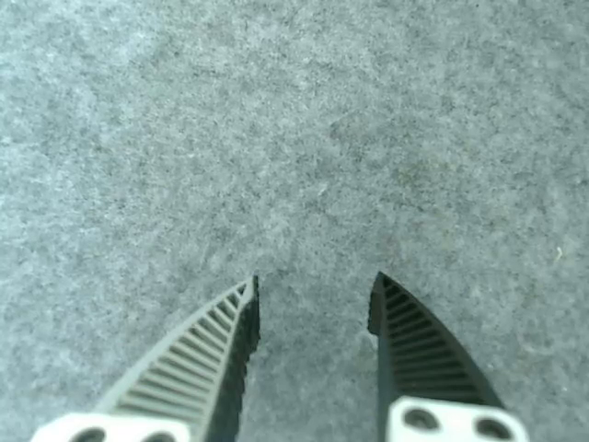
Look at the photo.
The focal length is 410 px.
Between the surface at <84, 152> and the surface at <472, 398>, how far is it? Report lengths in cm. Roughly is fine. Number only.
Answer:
13
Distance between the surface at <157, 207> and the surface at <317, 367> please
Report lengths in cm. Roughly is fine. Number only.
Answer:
8
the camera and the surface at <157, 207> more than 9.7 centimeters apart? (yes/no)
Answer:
Yes.
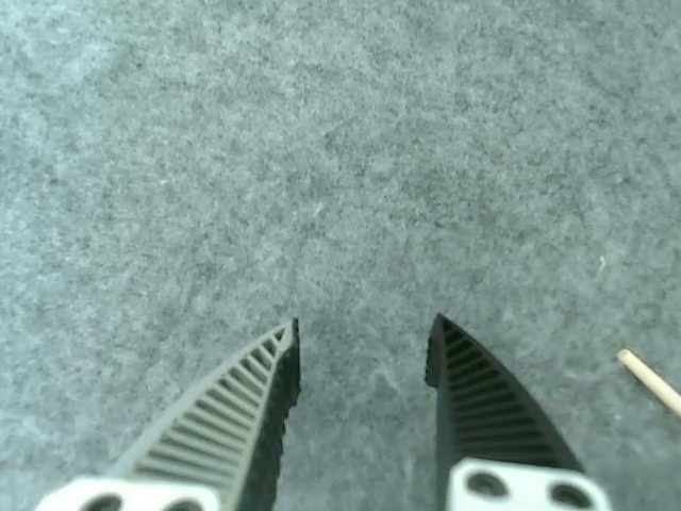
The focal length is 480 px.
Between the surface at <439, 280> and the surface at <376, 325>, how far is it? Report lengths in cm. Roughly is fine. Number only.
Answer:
3
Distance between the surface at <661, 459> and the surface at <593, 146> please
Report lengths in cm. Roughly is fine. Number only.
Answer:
11
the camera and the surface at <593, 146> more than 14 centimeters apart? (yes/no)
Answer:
Yes.
